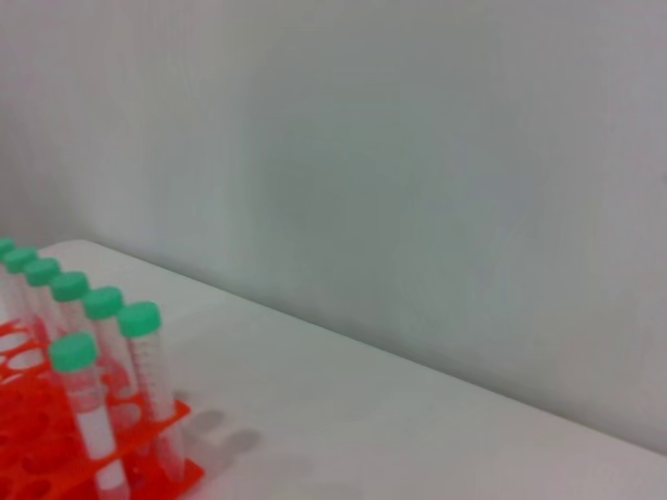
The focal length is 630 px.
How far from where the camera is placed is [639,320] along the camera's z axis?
1.372 feet

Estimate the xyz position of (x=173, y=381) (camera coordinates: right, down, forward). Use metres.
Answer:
(-0.145, 0.113, 0.552)

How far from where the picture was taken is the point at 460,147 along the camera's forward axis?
449 mm

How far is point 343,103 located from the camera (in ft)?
1.625

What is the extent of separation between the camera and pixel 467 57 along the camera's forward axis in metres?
0.421

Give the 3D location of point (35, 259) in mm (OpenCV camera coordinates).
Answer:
(-230, 6, 481)

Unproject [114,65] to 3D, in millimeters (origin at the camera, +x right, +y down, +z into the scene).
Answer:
(-233, -192, 656)

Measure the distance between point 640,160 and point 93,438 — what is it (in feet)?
1.176

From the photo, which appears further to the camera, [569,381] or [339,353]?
[339,353]

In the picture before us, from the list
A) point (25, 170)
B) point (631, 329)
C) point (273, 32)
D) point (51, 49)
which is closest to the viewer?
point (631, 329)

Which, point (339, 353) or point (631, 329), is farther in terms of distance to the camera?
point (339, 353)

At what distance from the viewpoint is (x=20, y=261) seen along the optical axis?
0.479 metres

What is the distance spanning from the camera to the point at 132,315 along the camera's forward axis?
14.67 inches

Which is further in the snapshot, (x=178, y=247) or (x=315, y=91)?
(x=178, y=247)

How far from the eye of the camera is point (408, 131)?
469 millimetres

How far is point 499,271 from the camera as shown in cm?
46.8

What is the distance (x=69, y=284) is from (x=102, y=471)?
0.123 m

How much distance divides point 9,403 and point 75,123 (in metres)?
0.394

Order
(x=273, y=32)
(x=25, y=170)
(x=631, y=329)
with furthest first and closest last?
(x=25, y=170) > (x=273, y=32) > (x=631, y=329)

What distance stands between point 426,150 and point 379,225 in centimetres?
8.3

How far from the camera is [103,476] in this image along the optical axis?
1.217ft

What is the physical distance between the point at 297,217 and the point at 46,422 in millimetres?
262

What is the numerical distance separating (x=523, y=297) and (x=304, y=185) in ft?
0.690
